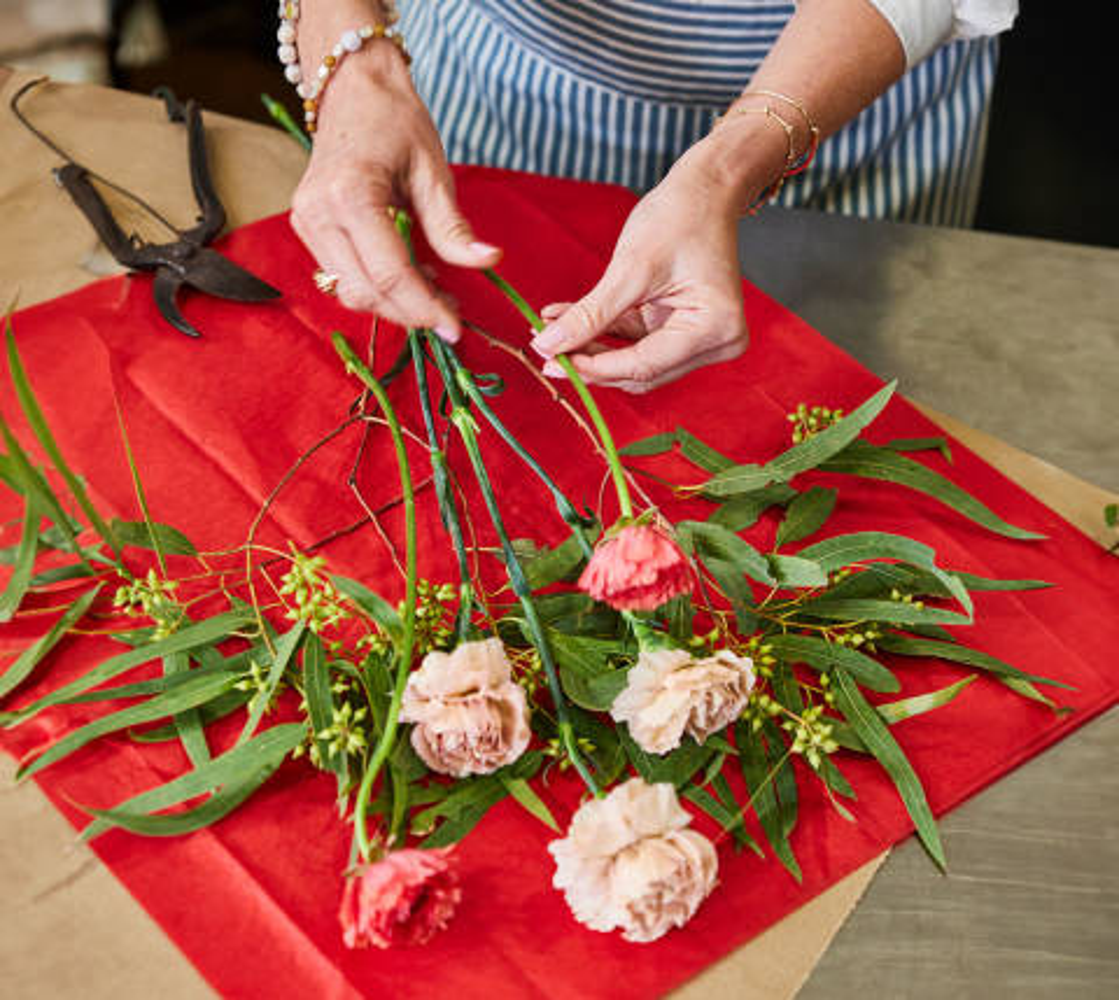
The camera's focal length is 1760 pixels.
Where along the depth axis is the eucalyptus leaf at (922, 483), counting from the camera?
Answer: approx. 1.018 m
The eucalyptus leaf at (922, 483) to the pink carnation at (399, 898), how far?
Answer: approx. 0.417 m
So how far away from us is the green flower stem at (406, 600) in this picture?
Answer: approx. 0.861 m
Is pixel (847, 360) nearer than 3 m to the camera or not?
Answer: yes
